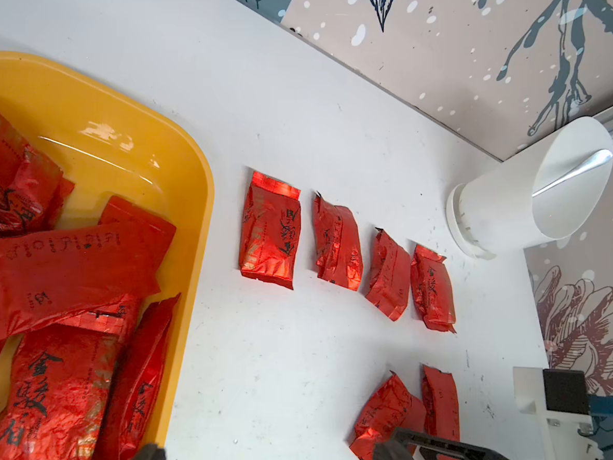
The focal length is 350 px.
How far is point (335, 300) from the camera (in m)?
0.37
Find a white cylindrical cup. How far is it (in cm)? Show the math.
Position in the image: (501, 220)
Edges: (514, 155), (561, 238)
Size in the image = sqrt((561 - 514)^2 + (238 - 155)^2) = 95 px
Actual size ≈ 11.9 cm
Depth = focal length * actual size / size in the image = 350 * 11.9 / 95 = 43.8 cm
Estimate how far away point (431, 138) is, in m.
0.58
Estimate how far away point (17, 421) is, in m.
0.19
